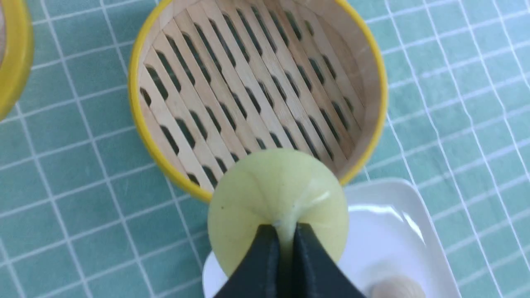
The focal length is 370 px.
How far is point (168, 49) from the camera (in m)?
0.324
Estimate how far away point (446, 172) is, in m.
0.414
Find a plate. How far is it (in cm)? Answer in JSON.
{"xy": [392, 244], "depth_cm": 37.6}
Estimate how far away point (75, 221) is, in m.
0.317
